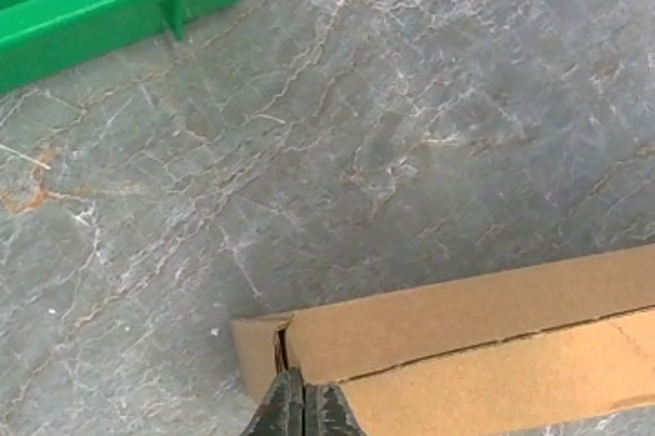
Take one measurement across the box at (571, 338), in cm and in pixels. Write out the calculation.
Actual size ≈ 3.6 cm
Edge pixels: (558, 264), (585, 416)
Apparent size = √((585 - 558)² + (416 - 264)²) = 154 px
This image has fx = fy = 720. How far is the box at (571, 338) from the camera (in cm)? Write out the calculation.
Distance = focal length · actual size / apparent size = 720 · 3.6 / 154 = 16.8 cm
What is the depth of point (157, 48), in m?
0.30
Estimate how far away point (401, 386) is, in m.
0.15
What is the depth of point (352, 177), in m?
0.30
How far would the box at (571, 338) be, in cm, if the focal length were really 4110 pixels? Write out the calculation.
Distance = focal length · actual size / apparent size = 4110 · 3.6 / 154 = 96.1 cm
